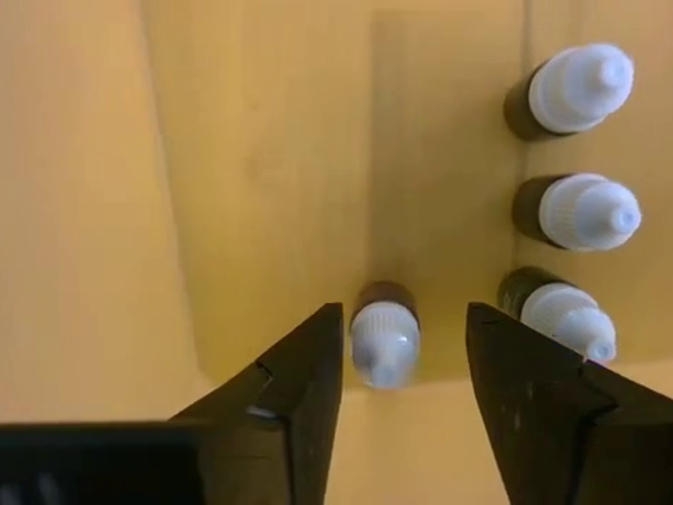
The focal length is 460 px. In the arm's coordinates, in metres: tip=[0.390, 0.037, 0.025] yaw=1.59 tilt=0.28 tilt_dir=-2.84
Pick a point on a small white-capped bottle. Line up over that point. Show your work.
Small white-capped bottle: pixel (576, 89)
Where the gripper would land: (413, 327)
Error right in the image: about 0.033 m
Error up in the image: about 0.052 m
Image right, in the arm's axes = (cos(yaw), sin(yaw)) = (cos(1.59), sin(1.59)) = (-0.019, 1.000)
Image up, in the arm's axes = (-sin(yaw), cos(yaw)) = (-1.000, -0.019)
Move = error right * image right + error up * image up = 0.033 * (-0.019, 1.000) + 0.052 * (-1.000, -0.019) = (-0.053, 0.032) m
Target = tip + move = (0.390, 0.037) + (-0.053, 0.032) = (0.337, 0.069) m
Length of the move = sqrt((-0.053)^2 + 0.032^2) = 0.062 m
Lined up before the move (within 0.02 m)? 0.062 >= 0.02, so no
